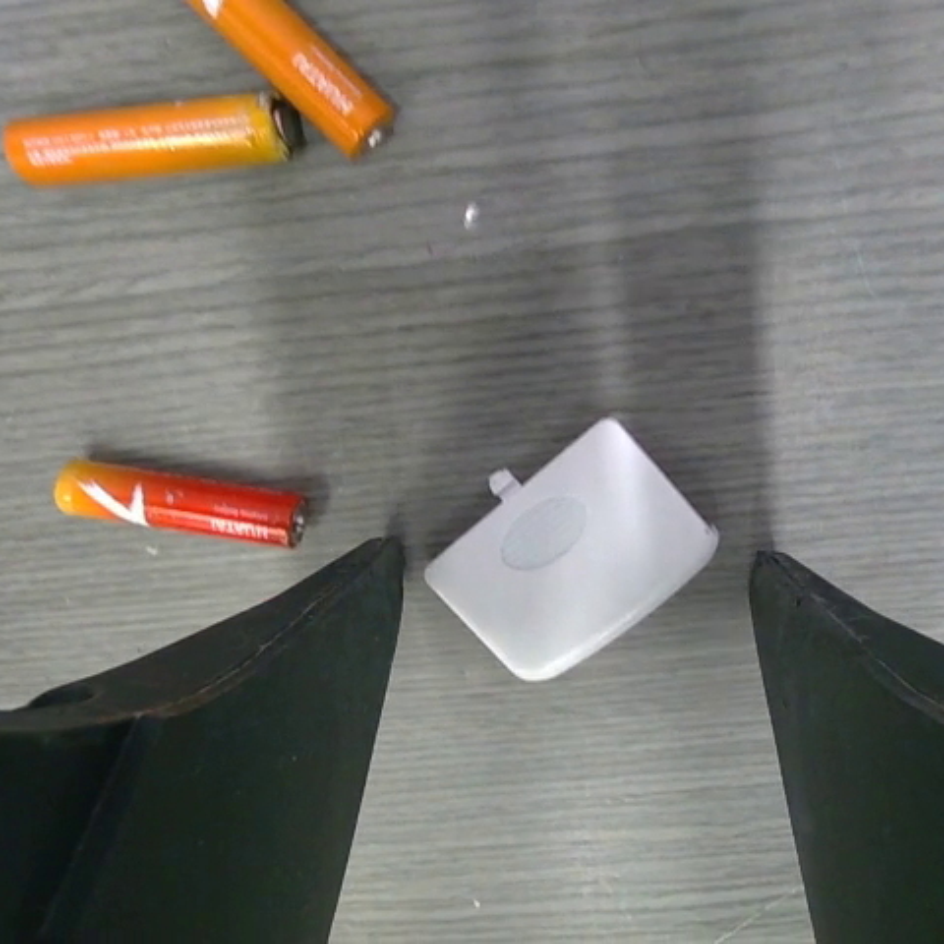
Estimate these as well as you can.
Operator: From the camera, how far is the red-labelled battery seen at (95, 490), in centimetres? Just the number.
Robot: 13.6
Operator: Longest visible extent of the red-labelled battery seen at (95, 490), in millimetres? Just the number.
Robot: 44
